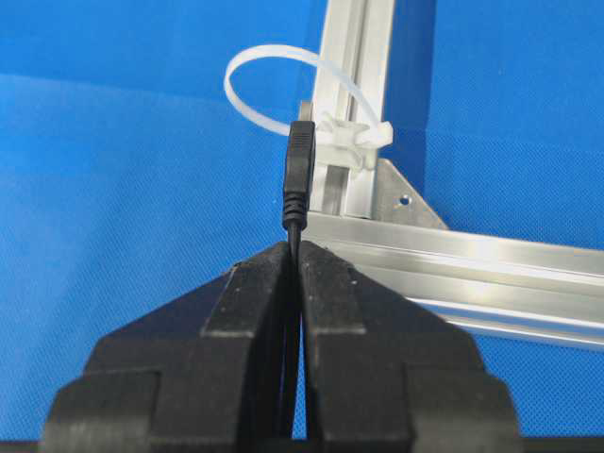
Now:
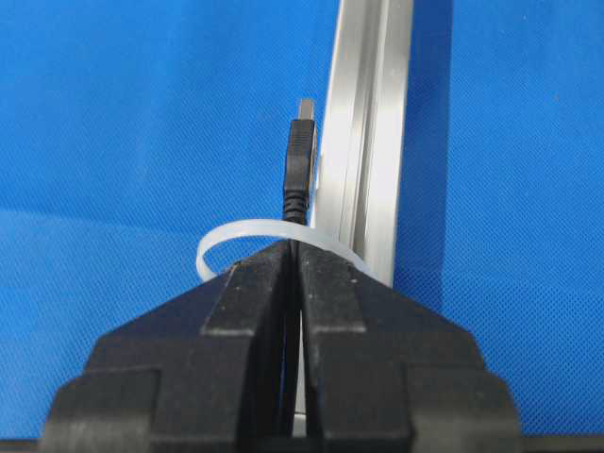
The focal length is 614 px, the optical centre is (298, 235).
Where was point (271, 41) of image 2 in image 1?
out of view
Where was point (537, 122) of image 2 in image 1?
[511, 16]
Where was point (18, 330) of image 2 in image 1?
[78, 171]
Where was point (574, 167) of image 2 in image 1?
[541, 52]
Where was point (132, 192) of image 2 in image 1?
[169, 69]
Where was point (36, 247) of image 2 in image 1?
[90, 110]
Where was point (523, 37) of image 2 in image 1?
out of view
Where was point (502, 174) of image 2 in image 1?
[479, 57]
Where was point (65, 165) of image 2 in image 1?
[113, 49]
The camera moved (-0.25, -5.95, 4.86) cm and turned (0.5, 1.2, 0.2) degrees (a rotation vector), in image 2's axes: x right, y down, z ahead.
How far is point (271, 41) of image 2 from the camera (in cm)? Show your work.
Match in image 1: out of view, so can't triangulate
Estimated depth ≈ 27.9 cm
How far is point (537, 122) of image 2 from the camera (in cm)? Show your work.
Match in image 1: (511, 16)
Lens distortion: small
With the camera's turn undone = (511, 16) rotated by (-0.5, -1.2, -0.2) degrees = (495, 23)
Shift in y = 23 - 122 = -99 px
Pixels from centre = 23 - 235 = -212 px
Depth = (focal length × move down - pixels from centre × move ahead) / shift = (614 × (-5.95) - (-212) × 4.86) / (-99) = (-3653.3 - (-1030.32)) / (-99) = -2622.98 / (-99) = 26.5 cm
